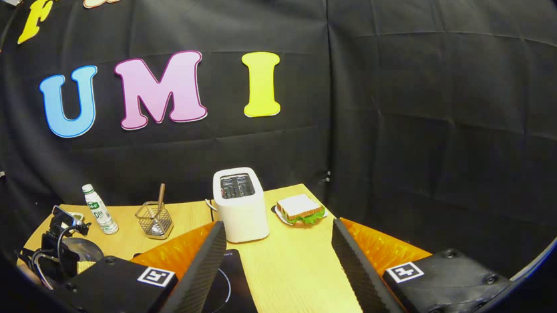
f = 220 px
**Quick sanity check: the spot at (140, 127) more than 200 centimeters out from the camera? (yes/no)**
no

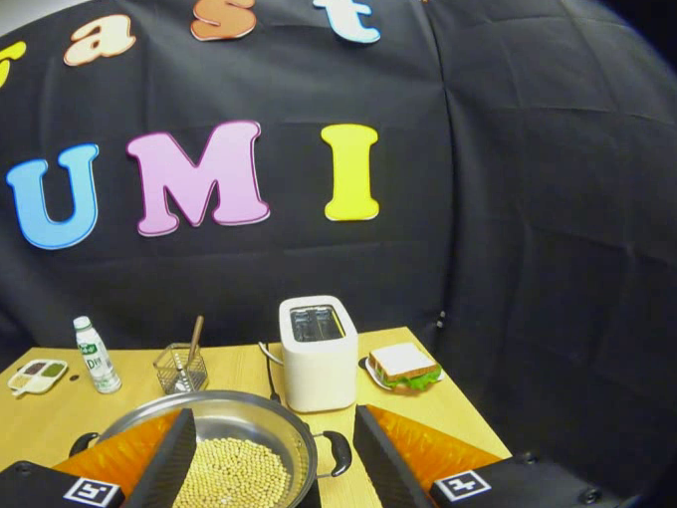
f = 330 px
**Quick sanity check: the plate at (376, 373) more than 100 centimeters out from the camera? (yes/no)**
no

